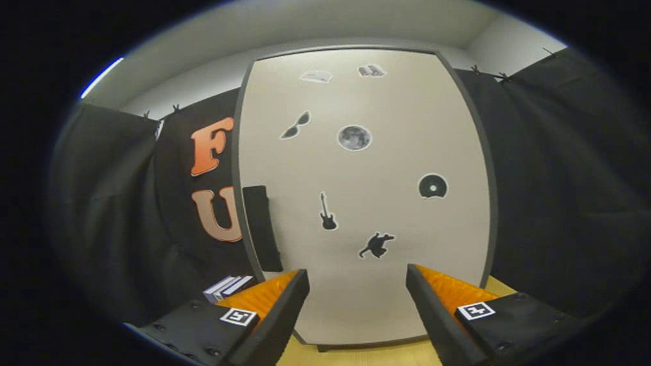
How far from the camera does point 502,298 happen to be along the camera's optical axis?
54 mm

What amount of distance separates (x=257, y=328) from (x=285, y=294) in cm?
4.3

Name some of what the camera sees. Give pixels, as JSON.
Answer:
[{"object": "closed cabinet door", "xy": [381, 294]}]

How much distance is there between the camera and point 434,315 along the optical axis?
0.228ft

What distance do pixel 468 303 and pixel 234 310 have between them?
0.376ft

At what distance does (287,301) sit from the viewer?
99 millimetres

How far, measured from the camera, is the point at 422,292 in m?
0.10

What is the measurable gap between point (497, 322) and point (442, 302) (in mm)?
38

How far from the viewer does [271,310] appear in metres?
0.08

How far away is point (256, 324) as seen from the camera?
0.07 metres

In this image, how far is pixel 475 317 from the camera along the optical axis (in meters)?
0.05

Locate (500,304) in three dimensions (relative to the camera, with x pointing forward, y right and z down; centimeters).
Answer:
(5.0, 7.6, 6.2)

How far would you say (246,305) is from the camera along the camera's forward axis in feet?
0.28

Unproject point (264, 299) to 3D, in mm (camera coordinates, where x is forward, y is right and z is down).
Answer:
(95, -37, 73)
